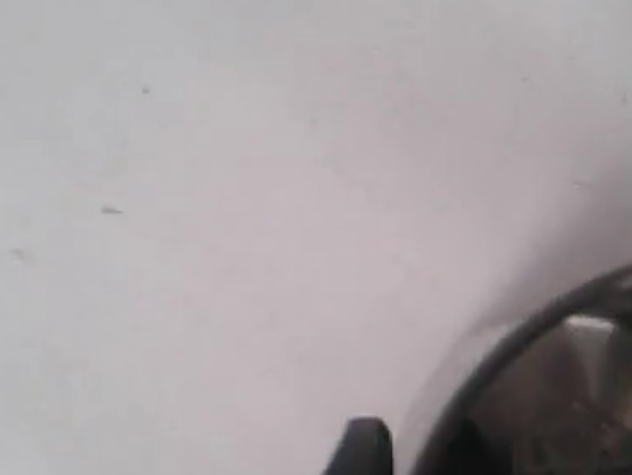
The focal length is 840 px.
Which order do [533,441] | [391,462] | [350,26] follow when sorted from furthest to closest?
[350,26]
[533,441]
[391,462]

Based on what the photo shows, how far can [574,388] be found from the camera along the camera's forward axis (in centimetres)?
16.4

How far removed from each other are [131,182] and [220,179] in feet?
0.056

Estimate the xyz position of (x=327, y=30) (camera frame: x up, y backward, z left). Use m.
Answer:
(0.044, -0.183, -0.003)

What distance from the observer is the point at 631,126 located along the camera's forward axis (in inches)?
7.30

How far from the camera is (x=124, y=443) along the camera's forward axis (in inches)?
6.40

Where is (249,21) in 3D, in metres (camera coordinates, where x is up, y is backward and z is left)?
(0.045, -0.181, 0.014)

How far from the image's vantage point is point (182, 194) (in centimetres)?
17.3

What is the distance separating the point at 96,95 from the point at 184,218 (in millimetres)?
30

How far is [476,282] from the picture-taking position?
175mm

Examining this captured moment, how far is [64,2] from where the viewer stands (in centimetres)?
17.8

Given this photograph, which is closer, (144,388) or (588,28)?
(144,388)

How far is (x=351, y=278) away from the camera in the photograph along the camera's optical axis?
0.173m

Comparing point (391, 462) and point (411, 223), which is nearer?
point (391, 462)

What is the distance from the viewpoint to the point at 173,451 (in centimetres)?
16.3

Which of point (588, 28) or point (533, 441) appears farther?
point (588, 28)

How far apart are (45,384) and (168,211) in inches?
1.56

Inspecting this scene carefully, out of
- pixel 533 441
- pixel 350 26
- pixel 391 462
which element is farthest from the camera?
pixel 350 26

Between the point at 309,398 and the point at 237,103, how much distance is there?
6.2cm

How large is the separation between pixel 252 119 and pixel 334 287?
39 mm

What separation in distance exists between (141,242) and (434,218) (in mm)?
60

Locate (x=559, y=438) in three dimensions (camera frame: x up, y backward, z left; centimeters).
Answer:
(-3.9, -16.1, -4.8)

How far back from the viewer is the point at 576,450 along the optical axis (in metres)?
0.161
